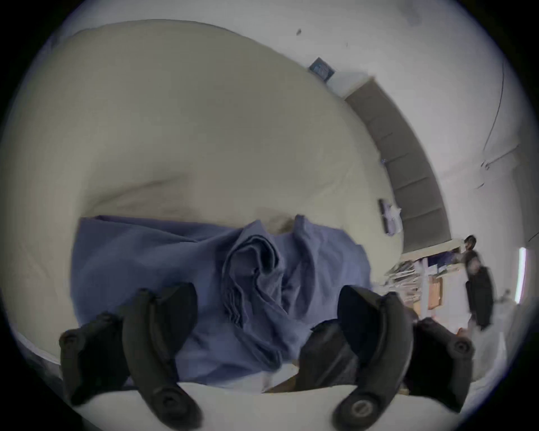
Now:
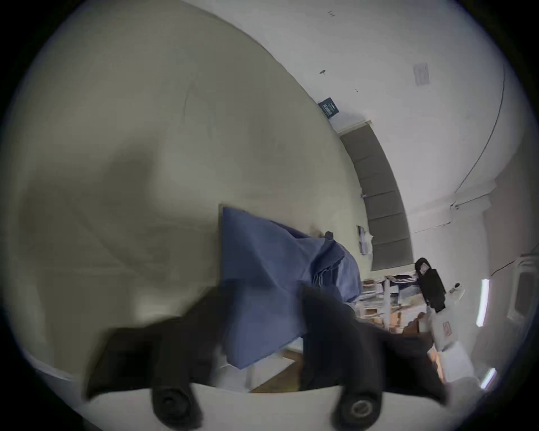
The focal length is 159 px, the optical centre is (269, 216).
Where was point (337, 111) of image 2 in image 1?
[333, 71]
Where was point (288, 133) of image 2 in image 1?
[230, 99]
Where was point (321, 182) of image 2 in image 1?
[298, 148]
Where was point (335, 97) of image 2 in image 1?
[325, 56]
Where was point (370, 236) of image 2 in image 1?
[398, 210]
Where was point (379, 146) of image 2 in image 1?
[389, 102]
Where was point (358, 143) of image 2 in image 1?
[366, 102]
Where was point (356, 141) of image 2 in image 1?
[363, 100]
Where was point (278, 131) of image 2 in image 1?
[208, 100]
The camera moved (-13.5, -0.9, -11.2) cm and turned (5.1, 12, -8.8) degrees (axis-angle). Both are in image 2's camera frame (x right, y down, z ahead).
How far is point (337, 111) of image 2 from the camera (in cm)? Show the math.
In image 1: (333, 71)
Lens distortion: too large to triangulate
Estimated depth ≈ 103.0 cm
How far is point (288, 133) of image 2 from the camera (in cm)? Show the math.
In image 1: (230, 99)
Lens distortion: too large to triangulate
Estimated depth ≈ 35.0 cm
